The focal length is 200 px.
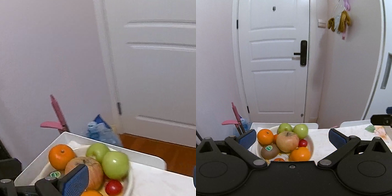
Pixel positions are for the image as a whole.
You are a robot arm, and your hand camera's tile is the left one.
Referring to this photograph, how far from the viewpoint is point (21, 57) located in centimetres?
90.6

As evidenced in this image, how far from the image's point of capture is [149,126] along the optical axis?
1.522 m

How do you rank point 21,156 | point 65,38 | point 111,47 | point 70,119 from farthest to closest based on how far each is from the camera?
1. point 111,47
2. point 70,119
3. point 65,38
4. point 21,156

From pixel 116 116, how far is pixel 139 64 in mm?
511

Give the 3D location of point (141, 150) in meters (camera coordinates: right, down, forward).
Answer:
(0.326, 0.399, 1.497)

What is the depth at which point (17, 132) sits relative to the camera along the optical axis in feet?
3.056

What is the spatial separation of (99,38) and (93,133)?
0.664 m

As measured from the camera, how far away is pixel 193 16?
0.961 metres

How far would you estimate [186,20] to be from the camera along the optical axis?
0.996m

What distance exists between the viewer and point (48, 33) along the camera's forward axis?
1.019 m

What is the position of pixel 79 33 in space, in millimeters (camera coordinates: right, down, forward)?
(-123, -393, 1209)

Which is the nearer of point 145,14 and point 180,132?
point 145,14

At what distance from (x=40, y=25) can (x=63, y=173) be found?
796 mm

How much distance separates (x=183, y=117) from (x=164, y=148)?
301mm

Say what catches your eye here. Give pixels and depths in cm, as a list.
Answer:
- green apple (115, 164): 35.7 cm

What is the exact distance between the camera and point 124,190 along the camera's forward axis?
0.362 metres

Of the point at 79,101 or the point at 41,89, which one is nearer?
the point at 41,89

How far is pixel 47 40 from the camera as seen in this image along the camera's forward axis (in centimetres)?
101.9
